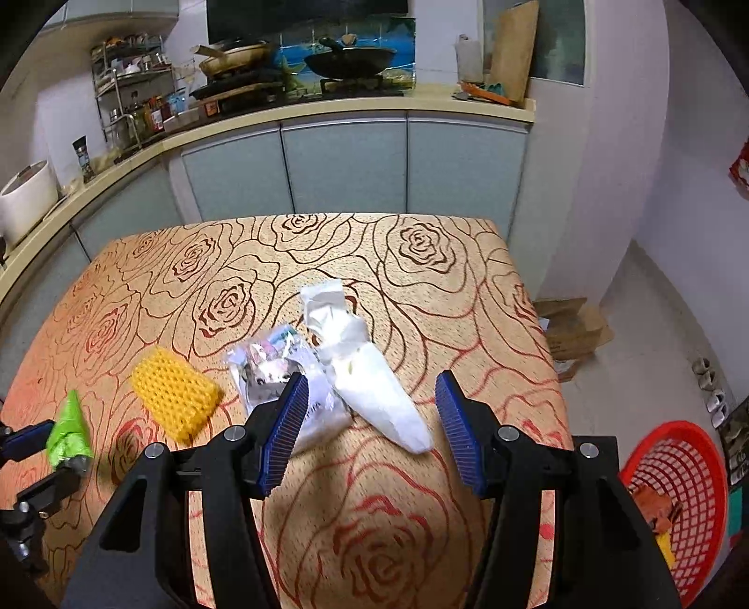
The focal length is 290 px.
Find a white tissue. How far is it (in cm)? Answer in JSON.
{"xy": [360, 373], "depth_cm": 13.3}
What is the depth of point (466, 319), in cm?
20.7
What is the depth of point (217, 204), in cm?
84.4
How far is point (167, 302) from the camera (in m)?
0.236
